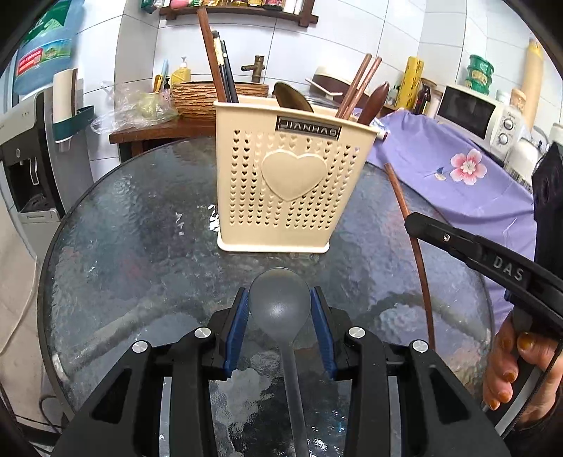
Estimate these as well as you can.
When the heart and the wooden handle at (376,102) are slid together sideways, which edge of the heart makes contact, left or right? right
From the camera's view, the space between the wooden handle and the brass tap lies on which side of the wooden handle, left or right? left
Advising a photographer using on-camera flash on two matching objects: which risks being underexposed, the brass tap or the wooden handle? the brass tap
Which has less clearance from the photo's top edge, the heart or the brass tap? the brass tap
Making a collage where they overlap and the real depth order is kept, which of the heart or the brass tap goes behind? the brass tap
